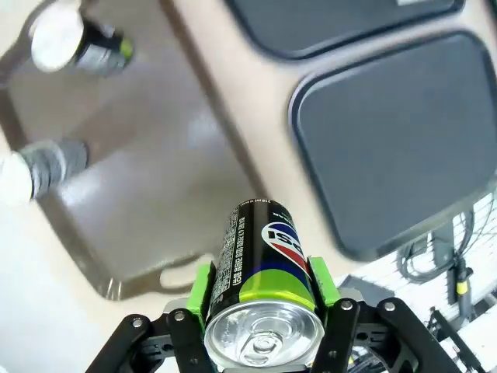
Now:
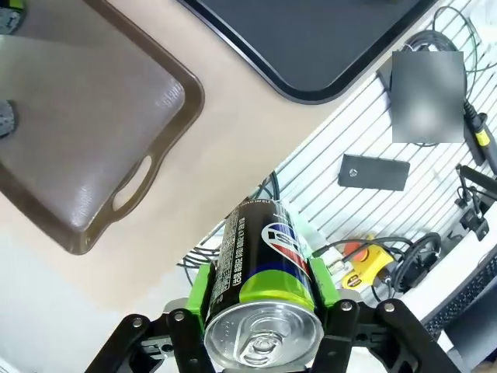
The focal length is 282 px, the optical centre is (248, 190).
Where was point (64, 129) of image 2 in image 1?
[137, 197]
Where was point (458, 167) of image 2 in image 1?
[432, 309]
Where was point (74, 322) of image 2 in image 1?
[63, 332]
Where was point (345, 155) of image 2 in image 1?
[348, 275]
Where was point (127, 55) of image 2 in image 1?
[228, 166]
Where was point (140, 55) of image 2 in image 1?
[240, 172]
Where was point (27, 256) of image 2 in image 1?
[44, 270]
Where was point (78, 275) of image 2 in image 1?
[91, 305]
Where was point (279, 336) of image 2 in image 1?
moved
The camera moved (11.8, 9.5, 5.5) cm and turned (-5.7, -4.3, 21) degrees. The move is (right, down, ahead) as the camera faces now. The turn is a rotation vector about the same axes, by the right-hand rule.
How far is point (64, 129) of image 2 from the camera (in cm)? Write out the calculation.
Match in image 1: (137, 197)
Lens distortion: too large to triangulate
Depth by eye ≈ 28.7 cm
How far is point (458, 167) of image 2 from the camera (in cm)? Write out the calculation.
Match in image 1: (432, 309)
Lens distortion: too large to triangulate
Depth by eye ≈ 45.1 cm
